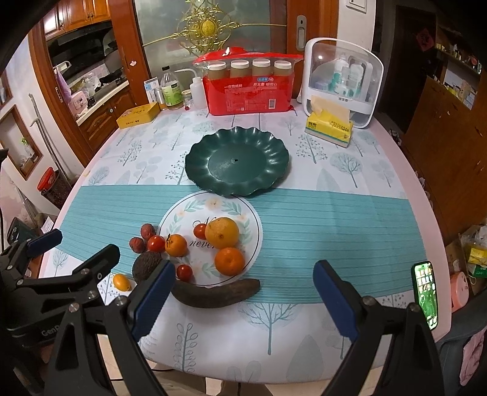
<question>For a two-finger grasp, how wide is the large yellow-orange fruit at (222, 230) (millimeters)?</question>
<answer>~54 mm</answer>
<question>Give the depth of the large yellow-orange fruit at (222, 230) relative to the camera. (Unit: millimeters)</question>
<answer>~280 mm</answer>
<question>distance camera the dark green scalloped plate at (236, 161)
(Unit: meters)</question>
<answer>~0.425 m</answer>
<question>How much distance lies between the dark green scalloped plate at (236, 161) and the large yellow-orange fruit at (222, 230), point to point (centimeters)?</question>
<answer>~20.4 cm</answer>
